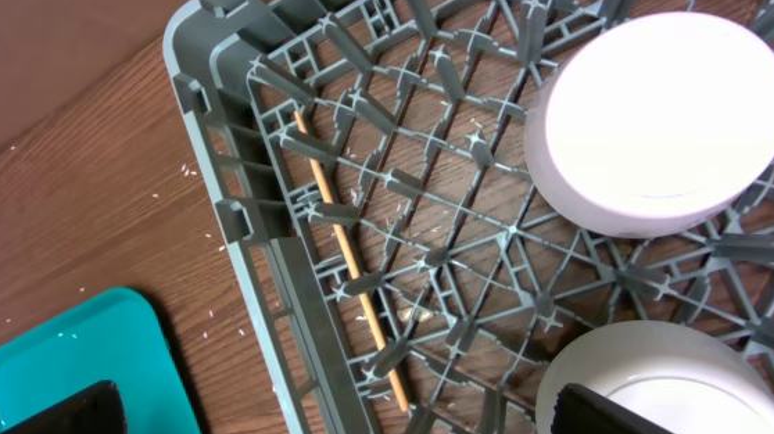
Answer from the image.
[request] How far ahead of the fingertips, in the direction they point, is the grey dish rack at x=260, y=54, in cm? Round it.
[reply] 32 cm.
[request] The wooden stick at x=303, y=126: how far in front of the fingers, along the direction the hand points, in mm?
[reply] 284 mm.
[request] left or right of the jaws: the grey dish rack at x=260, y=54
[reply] Left.
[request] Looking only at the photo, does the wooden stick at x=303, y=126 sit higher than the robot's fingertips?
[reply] Yes.
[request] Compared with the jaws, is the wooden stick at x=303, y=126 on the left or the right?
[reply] Left.
